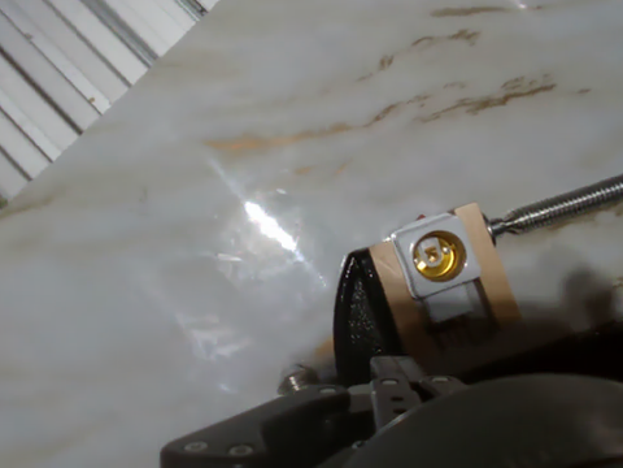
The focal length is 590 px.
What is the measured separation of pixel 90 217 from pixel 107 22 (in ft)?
0.434

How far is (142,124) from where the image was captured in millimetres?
388

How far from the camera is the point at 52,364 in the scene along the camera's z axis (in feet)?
1.238

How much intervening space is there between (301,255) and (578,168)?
7.31 inches

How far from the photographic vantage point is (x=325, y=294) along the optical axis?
14.95 inches

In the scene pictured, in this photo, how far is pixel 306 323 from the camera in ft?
1.242

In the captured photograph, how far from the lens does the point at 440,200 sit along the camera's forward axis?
0.383m

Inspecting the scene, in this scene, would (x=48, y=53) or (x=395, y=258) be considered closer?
(x=395, y=258)

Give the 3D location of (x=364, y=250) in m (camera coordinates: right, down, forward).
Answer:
(0.032, 0.010, 0.361)

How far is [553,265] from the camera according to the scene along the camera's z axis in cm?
38.0

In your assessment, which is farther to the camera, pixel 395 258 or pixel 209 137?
pixel 209 137

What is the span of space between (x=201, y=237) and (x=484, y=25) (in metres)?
0.231

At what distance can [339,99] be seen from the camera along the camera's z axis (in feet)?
1.270

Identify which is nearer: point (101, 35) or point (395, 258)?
point (395, 258)

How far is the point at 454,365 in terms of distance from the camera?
0.376 m

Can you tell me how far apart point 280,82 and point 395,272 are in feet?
0.479

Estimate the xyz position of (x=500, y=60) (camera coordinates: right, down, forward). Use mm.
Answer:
(123, -113, 388)

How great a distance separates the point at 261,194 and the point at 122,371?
0.478ft

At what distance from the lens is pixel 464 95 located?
387mm

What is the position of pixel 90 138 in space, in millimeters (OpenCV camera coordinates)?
(-147, -64, 388)

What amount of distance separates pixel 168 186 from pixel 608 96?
0.291 metres
